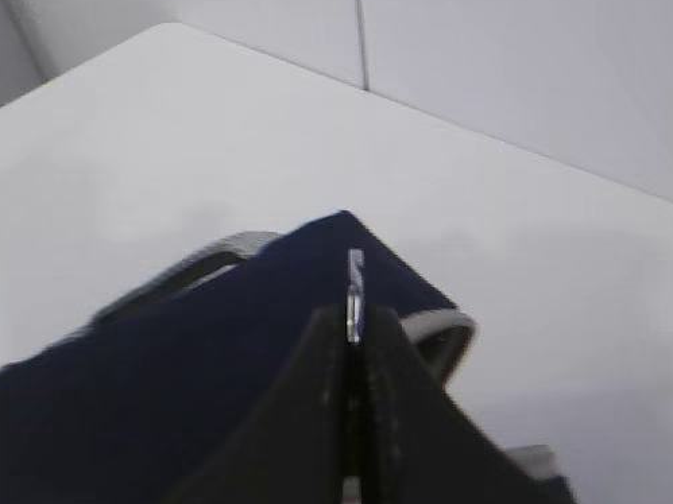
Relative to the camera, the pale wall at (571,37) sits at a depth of 46.5cm.
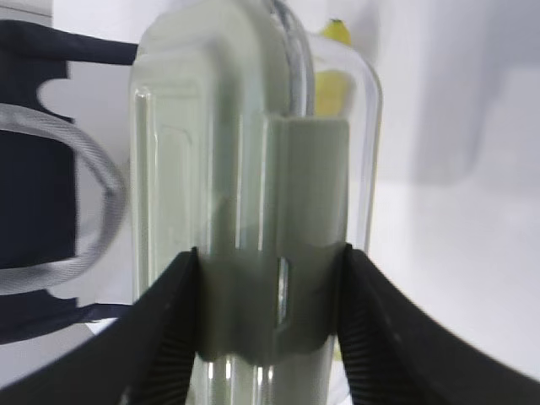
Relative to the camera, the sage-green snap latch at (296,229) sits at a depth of 9.5cm.
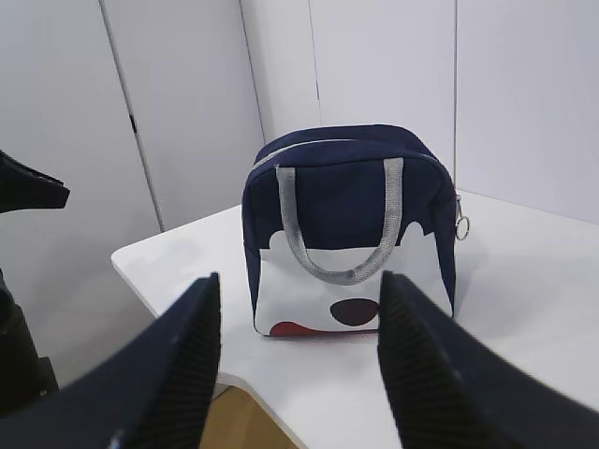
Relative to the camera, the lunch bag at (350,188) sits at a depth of 46.6cm.
